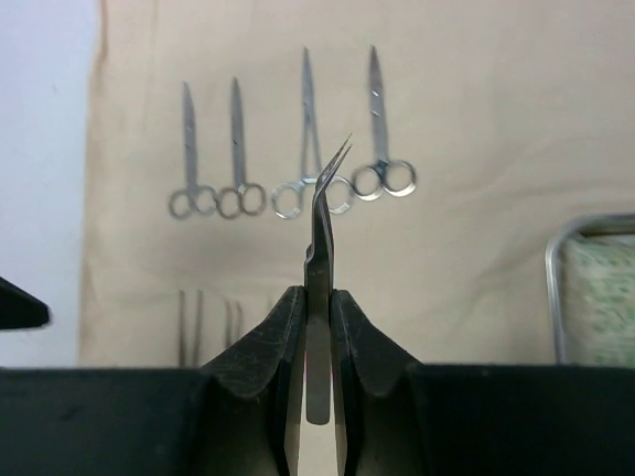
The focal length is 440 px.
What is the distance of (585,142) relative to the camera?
1.029ft

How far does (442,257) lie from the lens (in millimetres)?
335

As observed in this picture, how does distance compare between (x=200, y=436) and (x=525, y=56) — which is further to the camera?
(x=525, y=56)

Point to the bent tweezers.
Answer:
[322, 223]

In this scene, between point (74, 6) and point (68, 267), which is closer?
point (68, 267)

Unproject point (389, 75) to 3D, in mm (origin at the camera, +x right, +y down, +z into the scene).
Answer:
(62, -139, 370)

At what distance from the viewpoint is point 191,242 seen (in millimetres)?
408

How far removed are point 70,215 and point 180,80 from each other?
0.187 m

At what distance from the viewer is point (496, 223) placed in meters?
0.326

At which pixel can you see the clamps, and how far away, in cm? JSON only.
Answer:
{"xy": [234, 128], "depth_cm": 41.1}

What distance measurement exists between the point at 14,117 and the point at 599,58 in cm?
60.4

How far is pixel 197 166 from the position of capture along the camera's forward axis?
1.373 feet

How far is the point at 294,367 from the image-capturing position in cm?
8.0

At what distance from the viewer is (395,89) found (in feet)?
1.201

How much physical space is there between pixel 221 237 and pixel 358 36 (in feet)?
0.717

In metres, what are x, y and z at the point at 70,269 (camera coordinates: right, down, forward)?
(-0.261, 0.033, 0.455)

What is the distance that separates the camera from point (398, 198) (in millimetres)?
352

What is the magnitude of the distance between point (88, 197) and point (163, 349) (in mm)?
184

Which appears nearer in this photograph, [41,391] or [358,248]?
[41,391]
